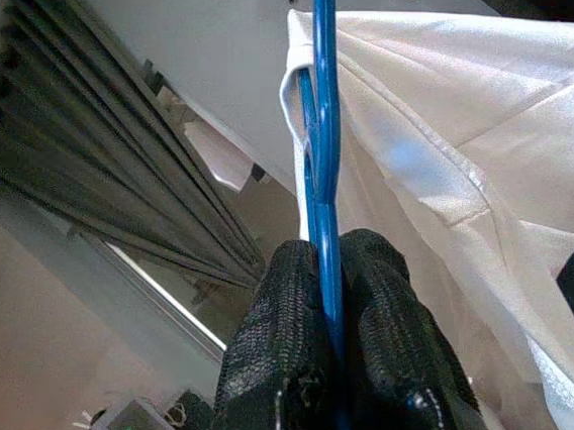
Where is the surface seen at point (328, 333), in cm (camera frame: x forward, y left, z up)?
(6.8, -0.7, -2.0)

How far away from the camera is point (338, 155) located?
0.082m

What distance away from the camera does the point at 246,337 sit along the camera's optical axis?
6.5 centimetres

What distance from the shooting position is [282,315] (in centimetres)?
6.5

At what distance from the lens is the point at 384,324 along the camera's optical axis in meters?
0.063

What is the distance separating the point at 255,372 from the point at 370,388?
17 millimetres

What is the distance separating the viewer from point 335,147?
81mm

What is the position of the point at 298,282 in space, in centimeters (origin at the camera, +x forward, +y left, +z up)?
(7.2, -0.2, -1.2)

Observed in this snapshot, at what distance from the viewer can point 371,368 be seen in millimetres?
59

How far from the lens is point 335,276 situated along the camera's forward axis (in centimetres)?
7.4

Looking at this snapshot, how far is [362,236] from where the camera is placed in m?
0.088

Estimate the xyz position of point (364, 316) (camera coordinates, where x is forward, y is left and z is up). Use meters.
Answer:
(0.067, -0.013, -0.017)

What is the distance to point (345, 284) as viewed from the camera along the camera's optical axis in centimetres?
7.8
